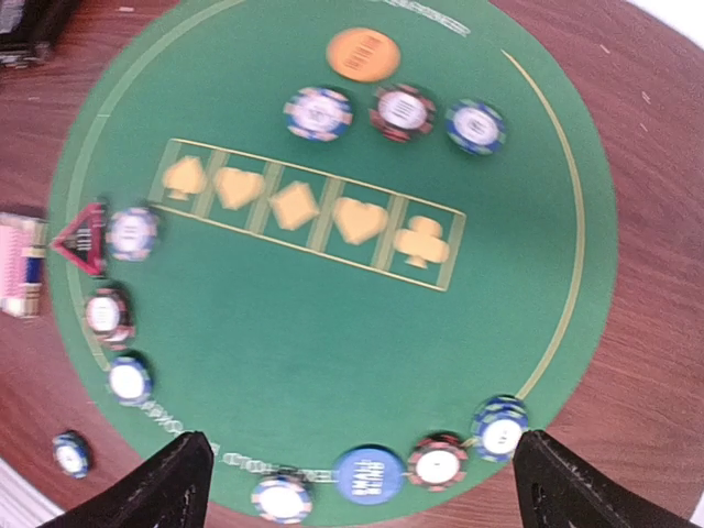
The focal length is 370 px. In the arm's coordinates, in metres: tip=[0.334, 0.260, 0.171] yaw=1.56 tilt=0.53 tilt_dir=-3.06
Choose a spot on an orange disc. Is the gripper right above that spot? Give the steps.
Orange disc: at (363, 54)
Spot straight below the gripper: (374, 367)
Offset right in the picture ~ -0.003 m
Offset up in the picture ~ 0.230 m
Picture right, in the arm's axes = (cos(yaw), sin(yaw)) = (cos(1.56), sin(1.56)) = (0.011, 1.000)
Picture up, in the arm's axes = (-sin(yaw), cos(yaw)) = (-1.000, 0.011)
Move = offset right * picture right + offset up * picture up = -0.003 * (0.011, 1.000) + 0.230 * (-1.000, 0.011) = (-0.230, 0.000) m
New position = tip + move = (0.334, 0.260) + (-0.230, 0.000) = (0.104, 0.260) m
Length of the move = sqrt((-0.230)**2 + 0.000**2) = 0.230 m
Lined up (within 0.02 m)? 0.230 >= 0.02, so no
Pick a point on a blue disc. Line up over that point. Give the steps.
Blue disc: at (370, 472)
Spot straight below the gripper: (374, 367)
Offset right in the picture ~ -0.004 m
Offset up in the picture ~ -0.078 m
Picture right, in the arm's axes = (cos(yaw), sin(yaw)) = (cos(1.56), sin(1.56)) = (0.011, 1.000)
Picture up, in the arm's axes = (-sin(yaw), cos(yaw)) = (-1.000, 0.011)
Move = offset right * picture right + offset up * picture up = -0.004 * (0.011, 1.000) + (-0.078) * (-1.000, 0.011) = (0.078, -0.005) m
New position = tip + move = (0.334, 0.260) + (0.078, -0.005) = (0.412, 0.255) m
Length of the move = sqrt(0.078**2 + (-0.005)**2) = 0.078 m
Lined up already (within 0.02 m)? 0.078 >= 0.02, so no
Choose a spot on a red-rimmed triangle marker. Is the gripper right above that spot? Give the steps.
Red-rimmed triangle marker: at (79, 242)
Spot straight below the gripper: (374, 367)
Offset right in the picture ~ -0.237 m
Offset up in the picture ~ 0.090 m
Picture right, in the arm's axes = (cos(yaw), sin(yaw)) = (cos(1.56), sin(1.56)) = (0.011, 1.000)
Picture up, in the arm's axes = (-sin(yaw), cos(yaw)) = (-1.000, 0.011)
Move = offset right * picture right + offset up * picture up = -0.237 * (0.011, 1.000) + 0.090 * (-1.000, 0.011) = (-0.093, -0.236) m
New position = tip + move = (0.334, 0.260) + (-0.093, -0.236) = (0.241, 0.024) m
Length of the move = sqrt((-0.093)**2 + (-0.236)**2) = 0.254 m
Lined up (within 0.02 m)? 0.254 >= 0.02, so no
